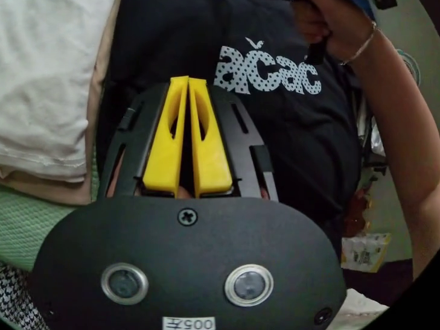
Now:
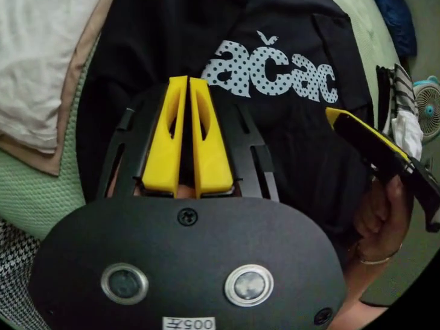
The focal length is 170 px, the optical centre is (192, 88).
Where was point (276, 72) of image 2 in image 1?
[267, 71]
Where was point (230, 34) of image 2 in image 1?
[223, 41]
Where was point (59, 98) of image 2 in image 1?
[85, 117]
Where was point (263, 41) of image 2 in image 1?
[252, 45]
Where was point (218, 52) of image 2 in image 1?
[220, 56]
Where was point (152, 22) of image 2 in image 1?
[163, 35]
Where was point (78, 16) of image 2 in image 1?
[92, 31]
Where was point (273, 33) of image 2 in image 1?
[259, 38]
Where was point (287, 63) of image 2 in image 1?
[274, 63]
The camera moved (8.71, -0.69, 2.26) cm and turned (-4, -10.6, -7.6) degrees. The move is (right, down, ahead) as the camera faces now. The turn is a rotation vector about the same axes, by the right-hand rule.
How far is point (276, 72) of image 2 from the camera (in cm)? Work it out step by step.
Same point in image 1: (267, 71)
Lens distortion: too large to triangulate
Depth ≈ 32.5 cm
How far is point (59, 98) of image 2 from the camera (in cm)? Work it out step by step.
Same point in image 1: (85, 117)
Lens distortion: too large to triangulate
Depth ≈ 20.3 cm
